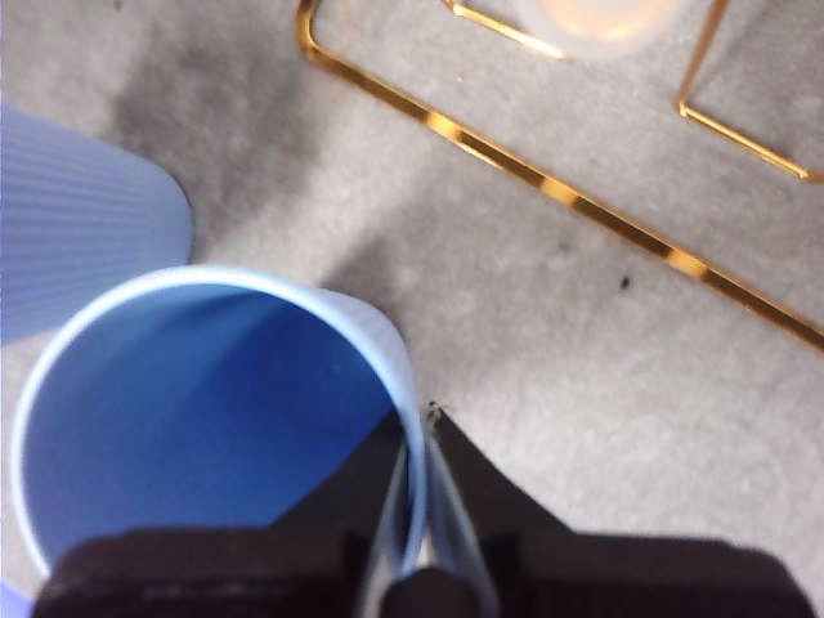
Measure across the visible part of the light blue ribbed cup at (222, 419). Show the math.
Real size: about 7.9 cm
Opposite edges: (17, 420), (418, 419)
Size in the image = sqrt((418 - 17)^2 + (420 - 419)^2) = 401 px
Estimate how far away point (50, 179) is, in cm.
15.1
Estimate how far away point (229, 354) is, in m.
0.185
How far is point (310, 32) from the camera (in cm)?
20.9
